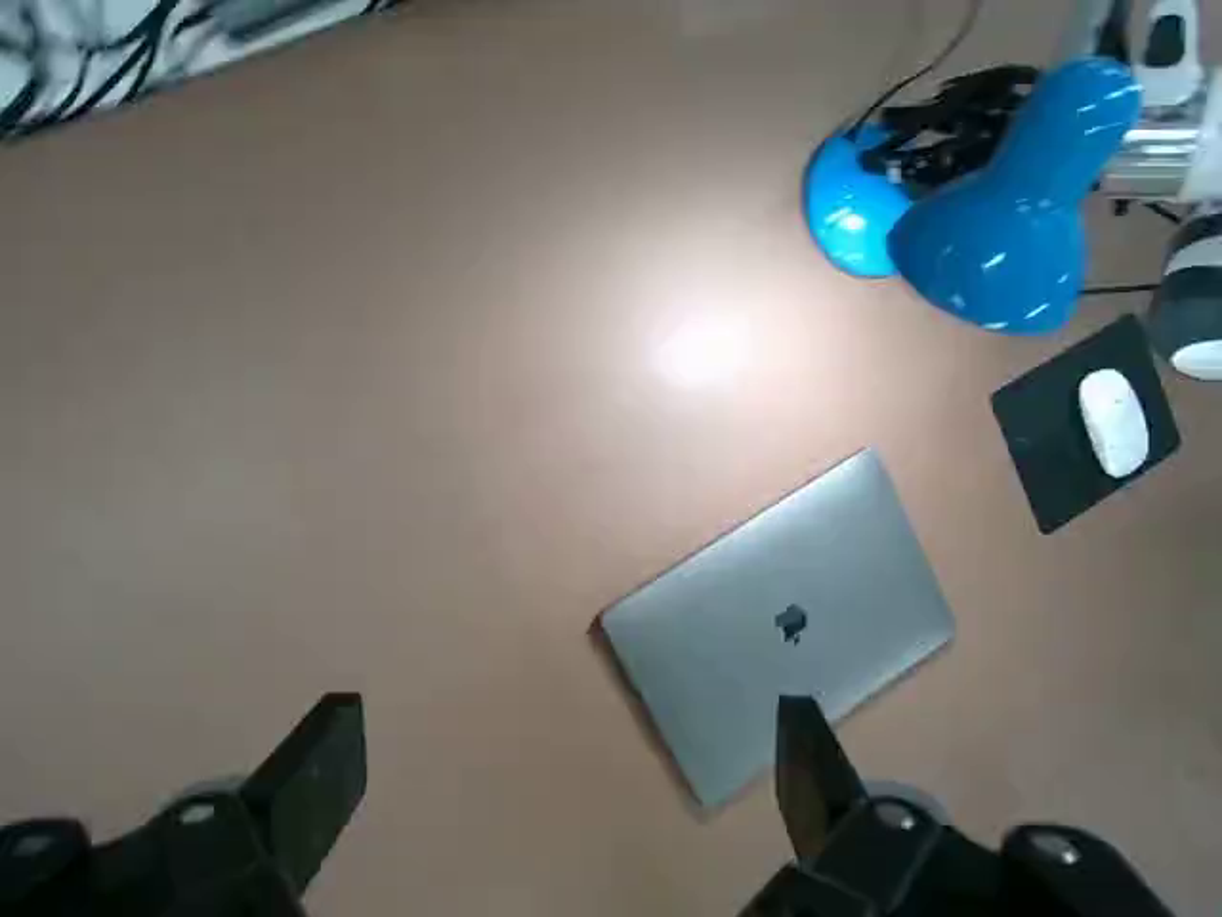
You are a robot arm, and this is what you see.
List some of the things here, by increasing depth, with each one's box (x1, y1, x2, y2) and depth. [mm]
1. blue desk lamp: [804, 57, 1142, 334]; 397 mm
2. silver laptop: [601, 451, 955, 806]; 682 mm
3. black mouse pad: [991, 315, 1180, 533]; 754 mm
4. white computer mouse: [1079, 369, 1149, 478]; 760 mm

